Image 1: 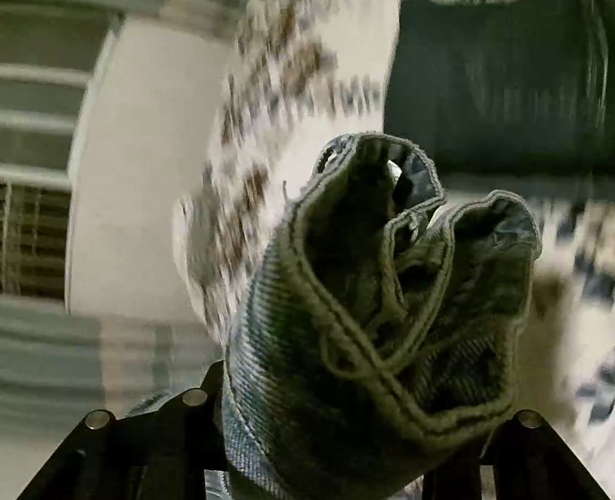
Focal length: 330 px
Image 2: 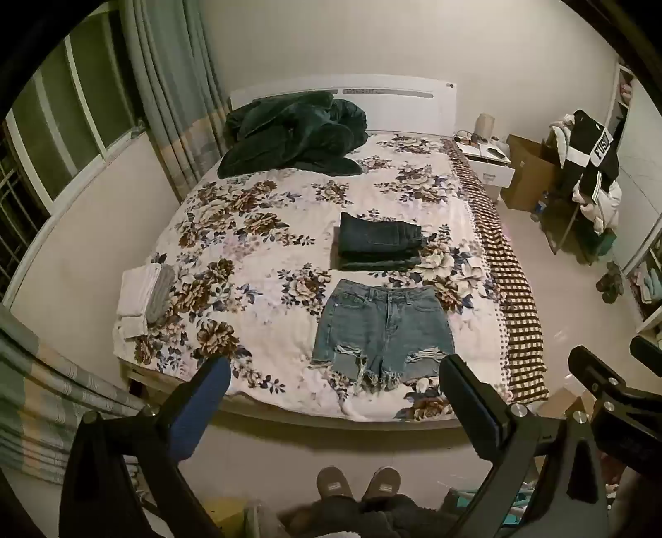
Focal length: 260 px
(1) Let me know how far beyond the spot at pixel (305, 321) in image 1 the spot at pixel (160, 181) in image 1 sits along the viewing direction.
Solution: 1.48 meters
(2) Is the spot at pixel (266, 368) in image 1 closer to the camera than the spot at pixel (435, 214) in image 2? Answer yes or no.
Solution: Yes
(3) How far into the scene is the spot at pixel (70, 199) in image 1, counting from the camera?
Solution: 1.39 meters
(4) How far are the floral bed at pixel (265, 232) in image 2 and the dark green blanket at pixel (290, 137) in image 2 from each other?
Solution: 0.63 meters
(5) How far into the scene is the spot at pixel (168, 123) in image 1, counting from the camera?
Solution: 1.51 meters
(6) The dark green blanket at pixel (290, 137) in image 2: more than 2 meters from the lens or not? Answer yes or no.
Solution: No
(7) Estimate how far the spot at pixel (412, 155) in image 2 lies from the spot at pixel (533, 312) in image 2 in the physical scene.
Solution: 1.18 meters
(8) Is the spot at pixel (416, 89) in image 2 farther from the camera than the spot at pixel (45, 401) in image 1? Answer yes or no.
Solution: Yes
